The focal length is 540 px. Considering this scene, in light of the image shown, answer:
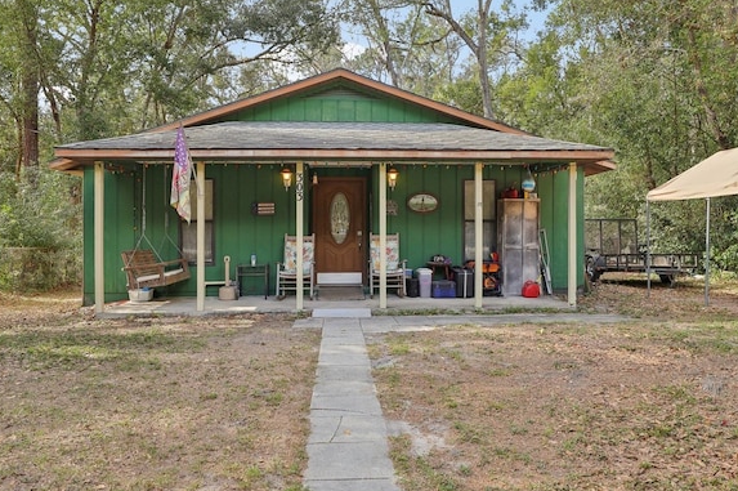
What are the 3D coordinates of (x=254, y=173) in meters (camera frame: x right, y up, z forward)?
(-2.02, 1.27, 9.64)

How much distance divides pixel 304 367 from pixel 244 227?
5007 mm

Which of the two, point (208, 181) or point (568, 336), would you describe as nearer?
point (568, 336)

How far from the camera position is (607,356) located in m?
5.50

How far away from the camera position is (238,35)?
19734mm

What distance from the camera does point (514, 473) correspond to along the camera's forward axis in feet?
9.58

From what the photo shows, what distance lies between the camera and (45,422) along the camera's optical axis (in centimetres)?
372

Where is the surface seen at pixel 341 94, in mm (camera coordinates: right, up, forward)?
(-525, 2931, 10614)

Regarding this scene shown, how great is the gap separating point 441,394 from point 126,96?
19.9 meters

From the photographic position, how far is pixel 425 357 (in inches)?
215

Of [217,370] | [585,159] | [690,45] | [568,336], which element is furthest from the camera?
[690,45]

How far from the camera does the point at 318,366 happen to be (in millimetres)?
5130

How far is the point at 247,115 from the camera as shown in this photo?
10489 mm

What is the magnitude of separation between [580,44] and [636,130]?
20.6 ft

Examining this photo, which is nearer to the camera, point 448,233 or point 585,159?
point 585,159

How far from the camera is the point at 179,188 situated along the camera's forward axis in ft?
23.3

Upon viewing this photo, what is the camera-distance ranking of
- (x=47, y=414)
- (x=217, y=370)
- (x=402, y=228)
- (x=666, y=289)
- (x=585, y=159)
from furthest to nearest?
(x=666, y=289) > (x=402, y=228) > (x=585, y=159) > (x=217, y=370) > (x=47, y=414)

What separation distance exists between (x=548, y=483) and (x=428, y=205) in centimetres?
726

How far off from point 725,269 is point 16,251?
53.1 feet

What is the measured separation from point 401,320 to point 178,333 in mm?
2933

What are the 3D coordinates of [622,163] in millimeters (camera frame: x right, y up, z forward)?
(7326, 2378, 15679)

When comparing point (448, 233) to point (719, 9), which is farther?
point (719, 9)

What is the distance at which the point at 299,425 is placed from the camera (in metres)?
3.62
